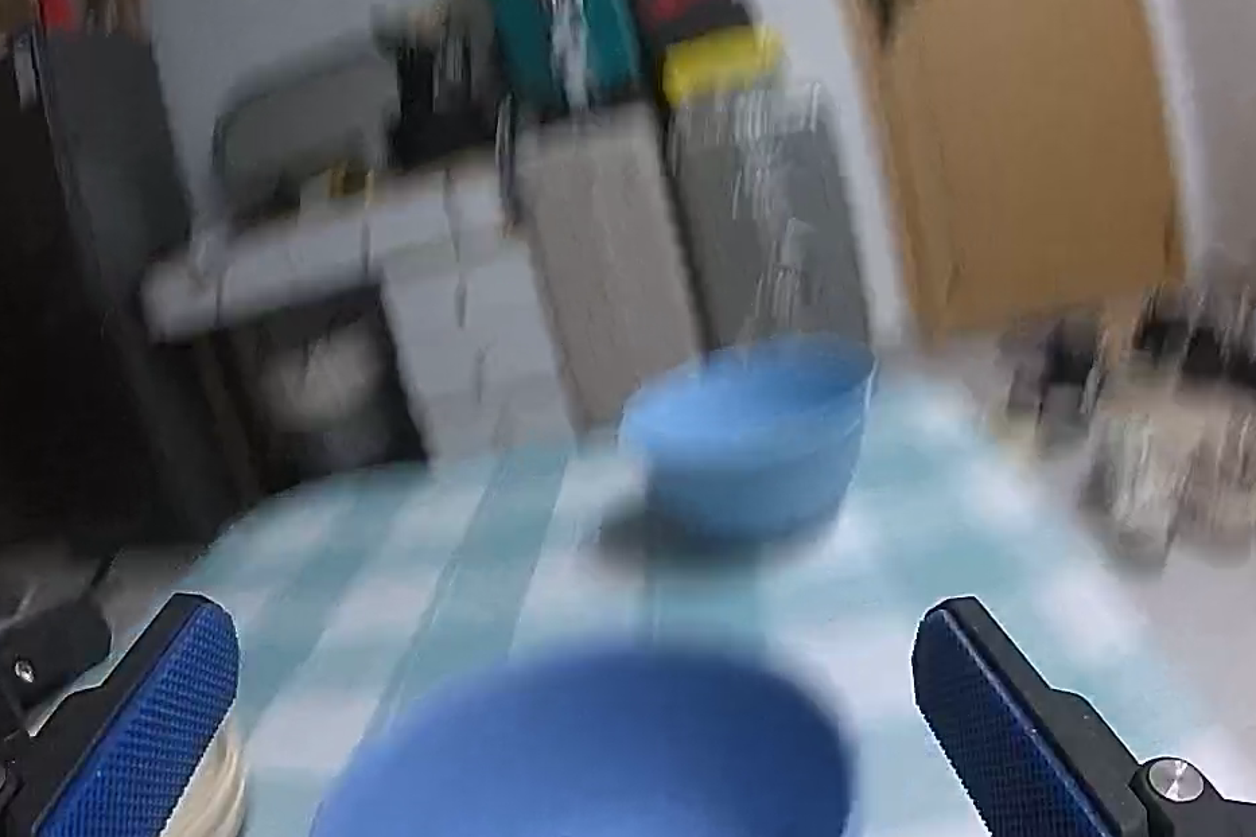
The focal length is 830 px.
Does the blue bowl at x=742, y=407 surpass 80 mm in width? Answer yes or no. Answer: Yes
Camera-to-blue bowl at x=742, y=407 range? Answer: Roughly 593 mm from the viewpoint.
